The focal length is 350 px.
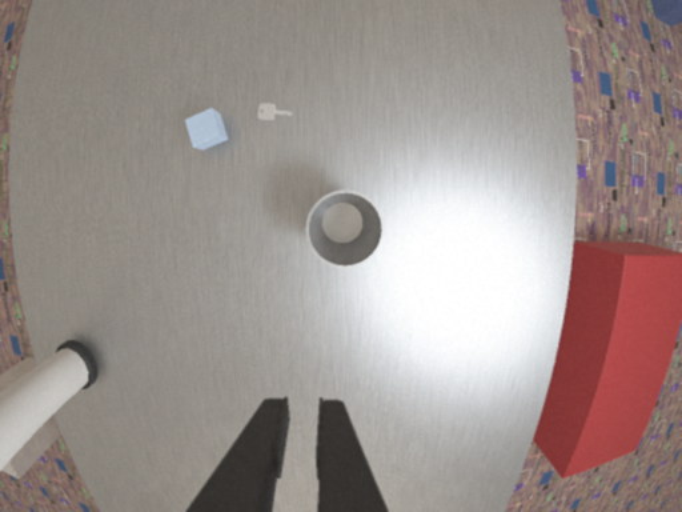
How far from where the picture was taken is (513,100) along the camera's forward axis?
42.4 cm

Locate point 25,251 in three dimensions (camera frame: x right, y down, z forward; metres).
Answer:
(-0.553, -0.008, 0.437)

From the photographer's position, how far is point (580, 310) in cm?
103.1

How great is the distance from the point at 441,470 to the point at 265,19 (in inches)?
30.61

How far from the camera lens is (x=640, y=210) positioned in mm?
1104

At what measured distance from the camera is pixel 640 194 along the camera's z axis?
1.091 metres

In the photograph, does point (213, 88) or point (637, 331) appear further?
point (637, 331)

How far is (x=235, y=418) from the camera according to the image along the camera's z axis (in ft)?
1.631

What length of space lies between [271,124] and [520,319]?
1.498ft

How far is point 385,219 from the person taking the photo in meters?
0.450

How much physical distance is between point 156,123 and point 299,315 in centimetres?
33.6

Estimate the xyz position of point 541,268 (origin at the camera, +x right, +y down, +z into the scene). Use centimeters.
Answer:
(30.4, 1.9, 47.0)

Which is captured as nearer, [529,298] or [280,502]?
[529,298]

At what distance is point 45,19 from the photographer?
0.362m

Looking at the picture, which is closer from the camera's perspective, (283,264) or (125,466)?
(283,264)

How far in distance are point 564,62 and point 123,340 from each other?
0.827 meters

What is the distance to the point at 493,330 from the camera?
0.484 metres
